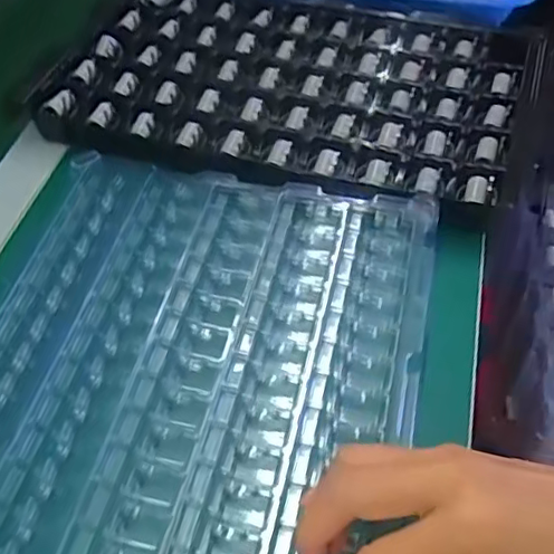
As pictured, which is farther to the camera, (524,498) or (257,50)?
(257,50)

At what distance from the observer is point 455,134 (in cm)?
44.4

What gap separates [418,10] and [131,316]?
342 mm

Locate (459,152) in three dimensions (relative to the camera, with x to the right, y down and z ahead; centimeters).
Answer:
(12.0, -8.2, 44.3)

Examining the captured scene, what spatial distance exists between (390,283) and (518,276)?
0.244 m

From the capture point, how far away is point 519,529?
24.2 cm

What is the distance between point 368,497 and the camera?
25.4 centimetres

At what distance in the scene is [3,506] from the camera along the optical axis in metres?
0.305

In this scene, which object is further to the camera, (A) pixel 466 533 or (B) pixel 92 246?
(B) pixel 92 246

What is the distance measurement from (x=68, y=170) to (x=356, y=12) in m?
0.264

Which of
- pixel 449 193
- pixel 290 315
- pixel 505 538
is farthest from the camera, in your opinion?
pixel 449 193

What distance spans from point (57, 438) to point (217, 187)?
18.0 centimetres

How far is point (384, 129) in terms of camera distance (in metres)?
0.458

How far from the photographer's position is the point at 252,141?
1.486ft

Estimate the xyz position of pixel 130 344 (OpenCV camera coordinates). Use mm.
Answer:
(-78, 36, 360)

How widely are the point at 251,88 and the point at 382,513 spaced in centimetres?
33.3

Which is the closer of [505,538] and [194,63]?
[505,538]

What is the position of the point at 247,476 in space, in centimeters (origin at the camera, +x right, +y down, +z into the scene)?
(-1.4, 9.3, 31.2)

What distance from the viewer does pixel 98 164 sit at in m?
0.442

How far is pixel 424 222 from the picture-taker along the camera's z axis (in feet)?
1.300

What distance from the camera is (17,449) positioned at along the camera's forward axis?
1.059 feet

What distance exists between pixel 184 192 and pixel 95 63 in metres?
0.153

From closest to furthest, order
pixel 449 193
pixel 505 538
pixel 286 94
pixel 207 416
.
pixel 505 538
pixel 207 416
pixel 449 193
pixel 286 94
